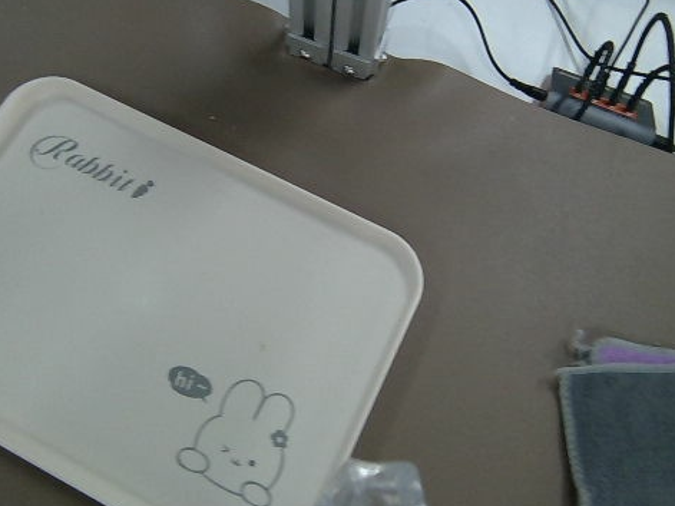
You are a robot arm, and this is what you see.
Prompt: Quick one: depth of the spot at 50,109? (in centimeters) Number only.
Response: 45.0

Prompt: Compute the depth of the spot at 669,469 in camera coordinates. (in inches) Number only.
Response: 15.3

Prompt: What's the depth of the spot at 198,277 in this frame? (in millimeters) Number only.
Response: 418

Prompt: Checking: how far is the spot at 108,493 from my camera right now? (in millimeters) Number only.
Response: 373

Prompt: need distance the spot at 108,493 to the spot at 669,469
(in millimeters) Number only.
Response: 320

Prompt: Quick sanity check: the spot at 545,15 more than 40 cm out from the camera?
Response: Yes

